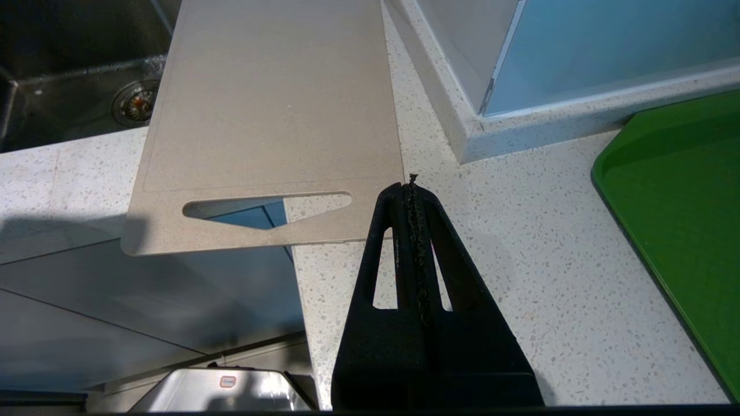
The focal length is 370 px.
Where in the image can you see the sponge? I can't answer that: there isn't a sponge in the photo.
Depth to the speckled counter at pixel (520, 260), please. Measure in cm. Approx. 31.1 cm
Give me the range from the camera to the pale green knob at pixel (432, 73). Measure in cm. This image doesn't seem to have a pale green knob in it.
